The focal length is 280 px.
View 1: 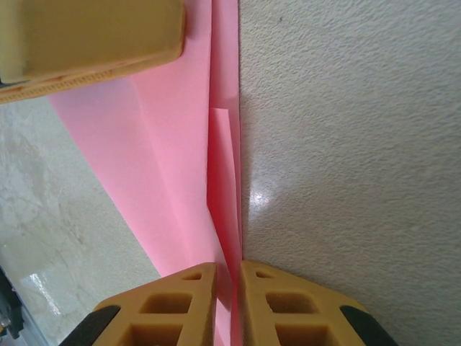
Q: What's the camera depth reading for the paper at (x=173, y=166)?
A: 3.9 inches.
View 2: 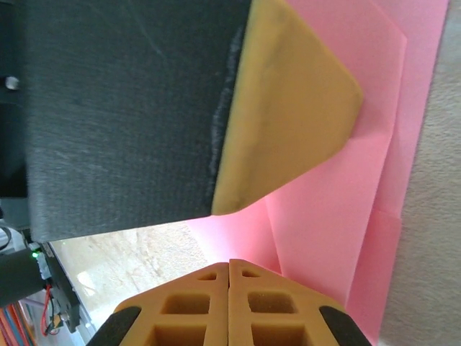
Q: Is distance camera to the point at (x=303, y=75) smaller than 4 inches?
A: Yes.
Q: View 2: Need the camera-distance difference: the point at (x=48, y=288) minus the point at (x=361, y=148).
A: 12.1 inches.
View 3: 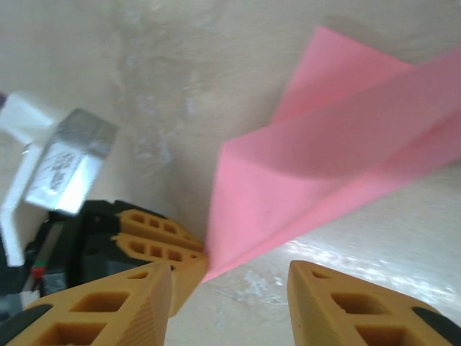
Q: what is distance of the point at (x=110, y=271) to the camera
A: 5.7 inches.
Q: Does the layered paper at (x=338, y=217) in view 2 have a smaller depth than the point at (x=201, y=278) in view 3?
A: Yes.
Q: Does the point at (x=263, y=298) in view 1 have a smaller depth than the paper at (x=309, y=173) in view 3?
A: Yes.
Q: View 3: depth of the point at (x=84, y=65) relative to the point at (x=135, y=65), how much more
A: 1.4 inches.
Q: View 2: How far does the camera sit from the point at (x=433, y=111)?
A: 2.4 inches.
